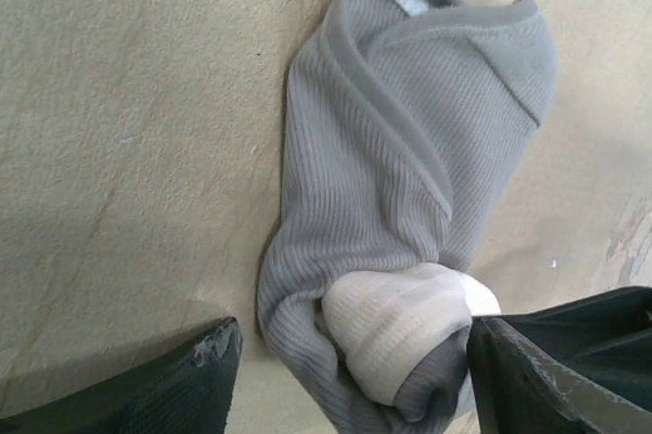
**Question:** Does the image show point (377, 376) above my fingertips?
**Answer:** no

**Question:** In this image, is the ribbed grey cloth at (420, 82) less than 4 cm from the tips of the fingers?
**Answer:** no

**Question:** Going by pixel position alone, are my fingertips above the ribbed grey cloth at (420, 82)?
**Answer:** no

